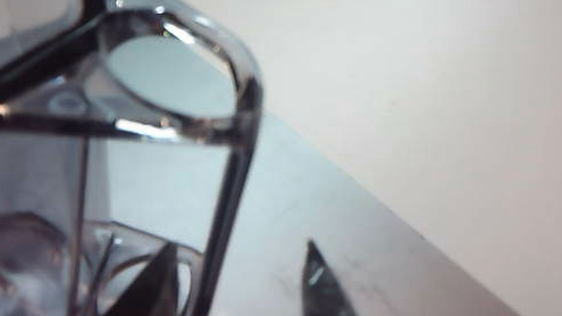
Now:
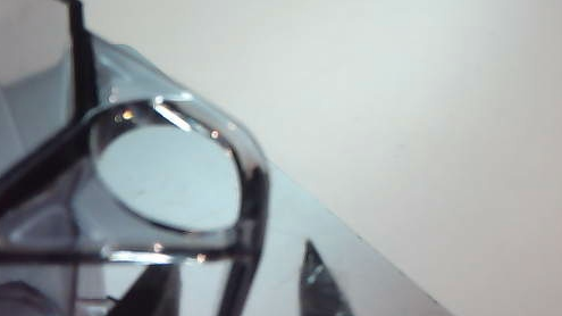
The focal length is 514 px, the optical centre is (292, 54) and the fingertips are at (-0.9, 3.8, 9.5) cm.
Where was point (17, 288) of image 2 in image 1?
[29, 217]
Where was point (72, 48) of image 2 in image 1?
out of view
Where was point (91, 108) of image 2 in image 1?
[99, 12]
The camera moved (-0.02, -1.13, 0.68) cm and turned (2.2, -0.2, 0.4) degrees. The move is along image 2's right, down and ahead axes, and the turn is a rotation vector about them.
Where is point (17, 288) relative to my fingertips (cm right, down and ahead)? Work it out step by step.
In image 1: (29, 217)
Lens distortion: small
Without the rotation = (29, 217) rotated by (-2.2, 0.2, -0.4) degrees = (29, 241)
Shift in y = 241 - 288 = -47 px
Pixels from centre = 241 - 54 = 187 px
Depth = (focal length × move down - pixels from centre × move ahead) / shift = (514 × (-1.13) - 187 × 0.68) / (-47) = (-580.82 - 127.16) / (-47) = -707.98 / (-47) = 15.1 cm
Right of the camera = (x - centre x) × depth / focal length = (17 - 292) × 15.1 / 514 = -8.1 cm
Down from the camera = (y - centre y) × depth / focal length = (288 - 54) × 15.1 / 514 = 6.9 cm
From the fingertips = (right, down, depth) - fingertips = (-8.1, 6.9, 15.1) - (-0.9, 3.8, 9.5) = (-7.2, 3.1, 5.6) cm
If I closed now, would that point be between the fingertips? no
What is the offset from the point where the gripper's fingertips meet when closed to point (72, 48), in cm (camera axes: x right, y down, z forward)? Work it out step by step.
In image 1: out of view, so can't triangulate
Estimated depth ≈ 8.6 cm
Right of the camera = (x - centre x) × depth / focal length = (72 - 292) × 8.6 / 514 = -3.7 cm
Down from the camera = (y - centre y) × depth / focal length = (48 - 54) × 8.6 / 514 = -0.1 cm
From the fingertips = (right, down, depth) - fingertips = (-3.7, -0.1, 8.6) - (-0.9, 3.8, 9.5) = (-2.8, -3.9, -0.9) cm
If I closed now, would that point be between the fingertips? no
